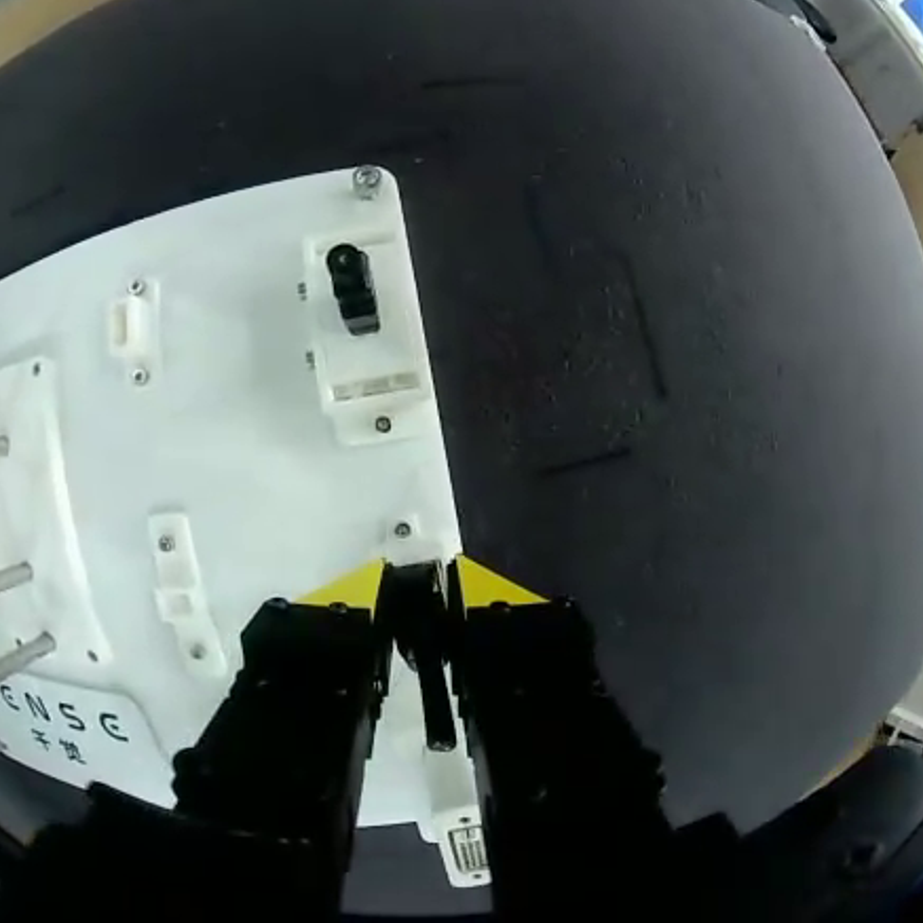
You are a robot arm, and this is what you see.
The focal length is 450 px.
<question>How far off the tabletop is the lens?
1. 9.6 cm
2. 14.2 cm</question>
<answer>2</answer>
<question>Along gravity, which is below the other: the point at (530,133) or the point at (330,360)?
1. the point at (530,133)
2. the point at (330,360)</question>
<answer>1</answer>
